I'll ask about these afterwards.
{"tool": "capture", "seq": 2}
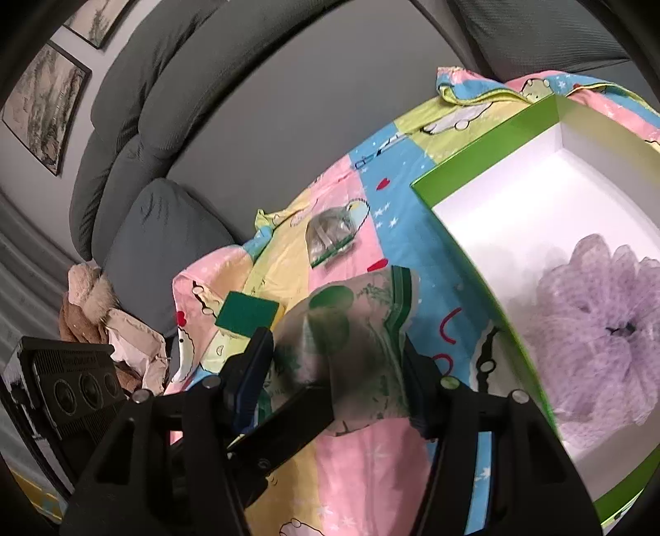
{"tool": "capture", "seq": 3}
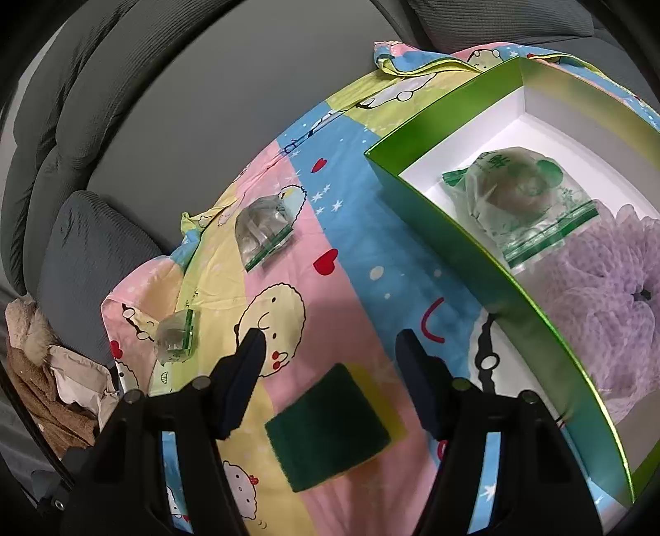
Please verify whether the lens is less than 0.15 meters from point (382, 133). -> no
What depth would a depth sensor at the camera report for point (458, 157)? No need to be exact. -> 0.18 meters
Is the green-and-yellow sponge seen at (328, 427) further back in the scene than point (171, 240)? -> no
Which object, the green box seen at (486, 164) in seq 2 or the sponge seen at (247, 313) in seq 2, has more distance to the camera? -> the sponge
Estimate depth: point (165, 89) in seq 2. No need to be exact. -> 0.39 meters
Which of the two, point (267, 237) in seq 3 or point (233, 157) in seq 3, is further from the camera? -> point (233, 157) in seq 3
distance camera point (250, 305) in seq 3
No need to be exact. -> 0.28 meters
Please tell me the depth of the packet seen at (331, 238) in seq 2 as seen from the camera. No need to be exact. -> 0.31 meters
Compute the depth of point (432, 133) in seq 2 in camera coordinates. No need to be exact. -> 0.36 meters
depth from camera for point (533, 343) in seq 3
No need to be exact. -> 0.09 meters
